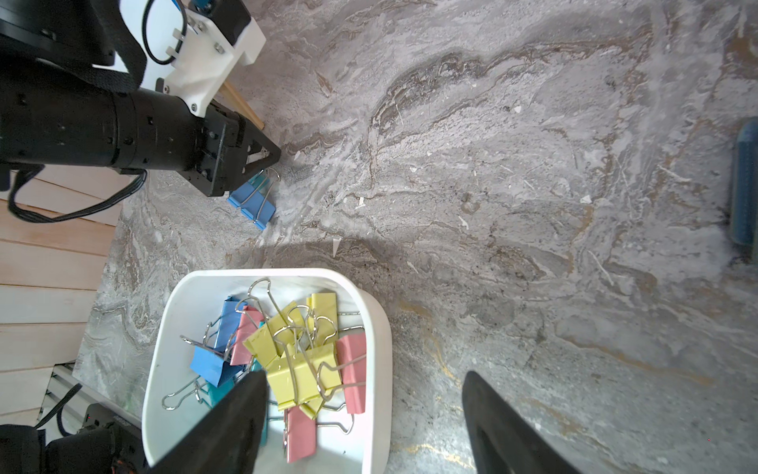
The gripper needs to line up with the white storage box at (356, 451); what side-to-side move does that take? A rough figure will do. Use a full sentence.
Answer:
Seen from the wrist camera, the white storage box is offset from the fingertips by 7 mm to the left.
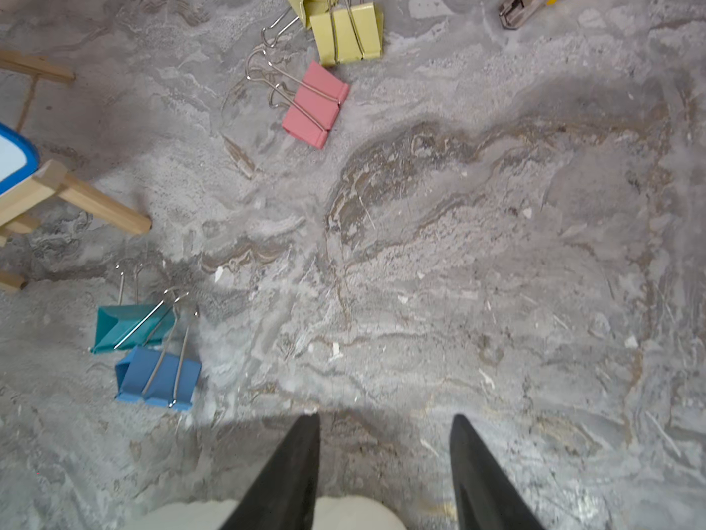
The gripper needs to line up with the yellow clip at (368, 18); what side-to-side move does that take? A rough figure will do. Use a full sentence.
Answer:
Seen from the wrist camera, the yellow clip at (368, 18) is offset from the fingertips by 14 mm to the left.
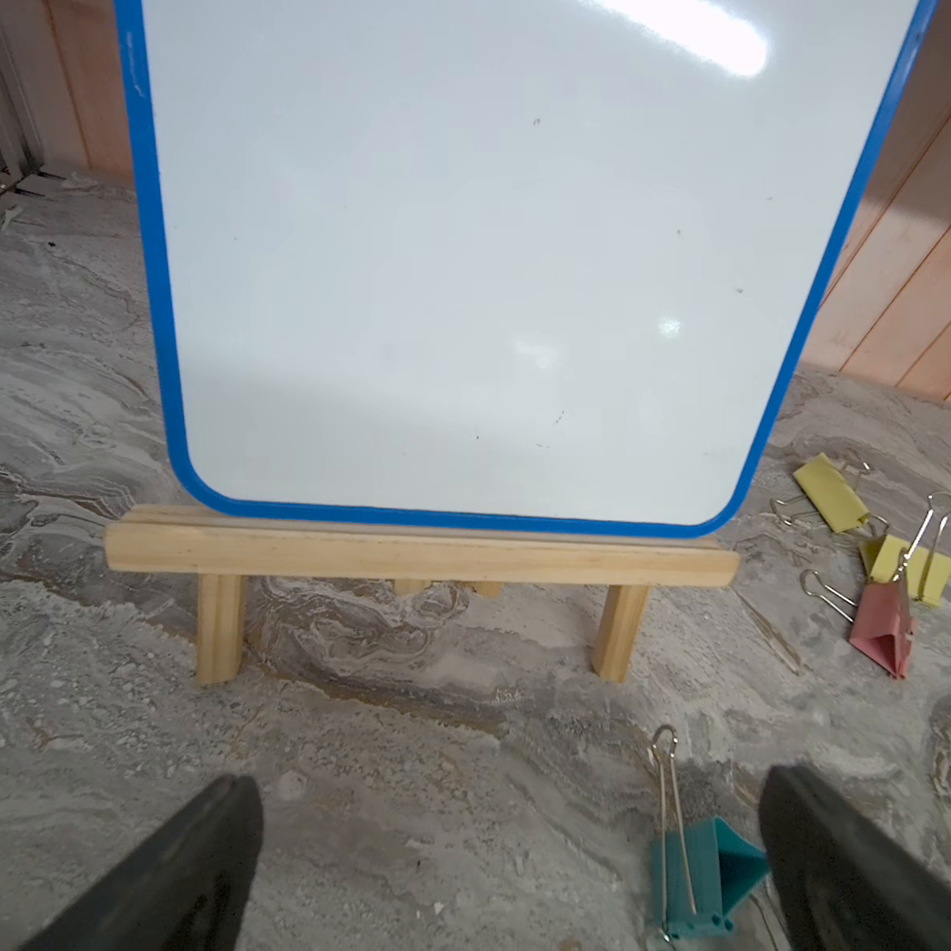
The gripper needs to line up with the whiteboard at (495, 223); what side-to-side move does that take? A rough figure will do. Use a full sentence.
Answer:
Seen from the wrist camera, the whiteboard at (495, 223) is offset from the fingertips by 5 mm to the left.
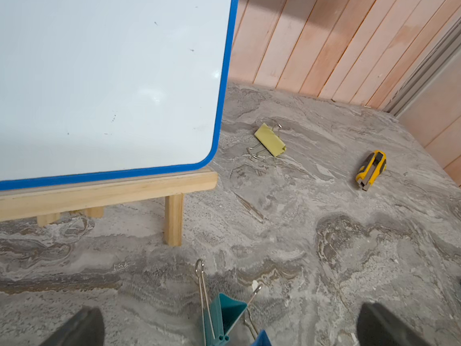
The gripper needs to line up with the blue-rimmed whiteboard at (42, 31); what side-to-side move does that take? A rough figure will do. Use a full sentence.
Answer:
Seen from the wrist camera, the blue-rimmed whiteboard is offset from the fingertips by 102 mm to the left.
